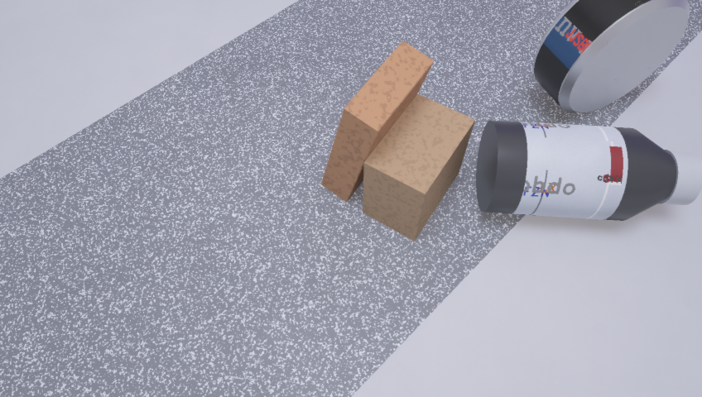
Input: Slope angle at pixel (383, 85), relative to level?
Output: 13°.
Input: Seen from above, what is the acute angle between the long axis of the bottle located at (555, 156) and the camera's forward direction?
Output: 85°.
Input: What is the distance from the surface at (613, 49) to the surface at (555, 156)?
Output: 7.9 centimeters.
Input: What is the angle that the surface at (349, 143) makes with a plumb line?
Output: 0°.
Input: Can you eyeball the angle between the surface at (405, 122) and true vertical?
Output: 90°.
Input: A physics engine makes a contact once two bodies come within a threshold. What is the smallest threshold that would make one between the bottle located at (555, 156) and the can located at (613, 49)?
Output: 2.6 centimeters.
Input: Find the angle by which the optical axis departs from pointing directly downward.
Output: 32°.
